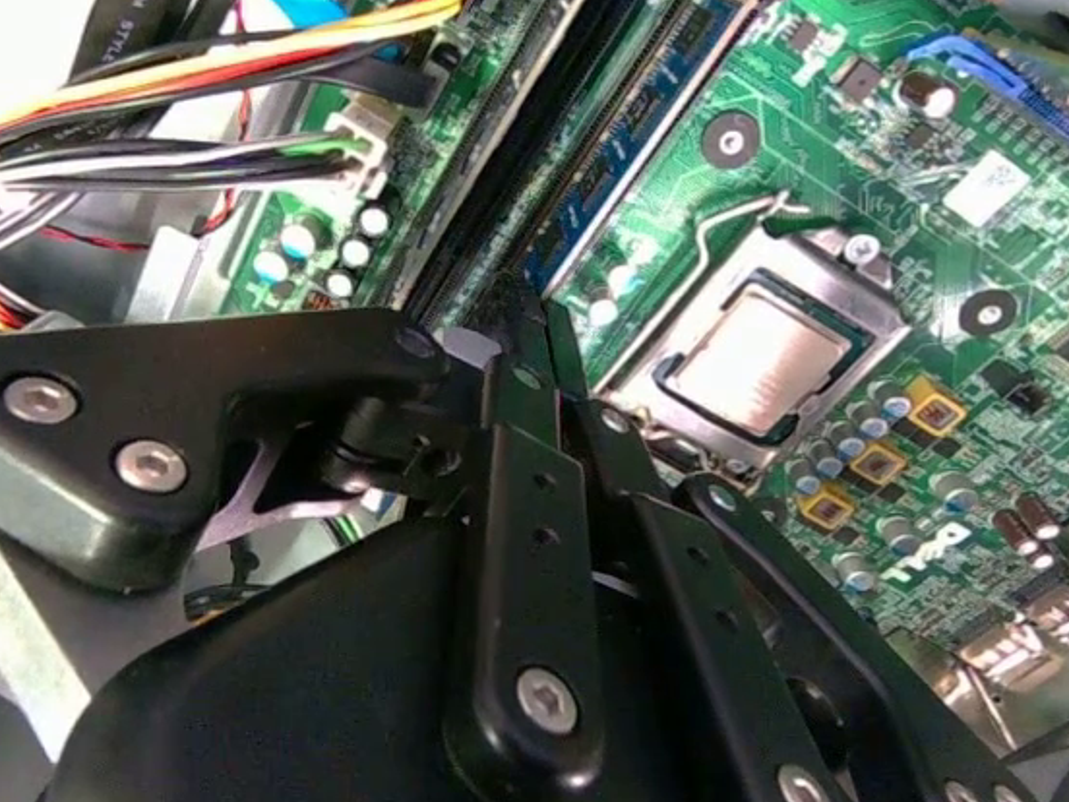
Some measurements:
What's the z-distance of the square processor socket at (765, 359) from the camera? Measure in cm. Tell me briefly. About 18.0 cm from the camera.
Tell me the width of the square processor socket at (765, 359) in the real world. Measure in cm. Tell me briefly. Somewhere near 3.2 cm.
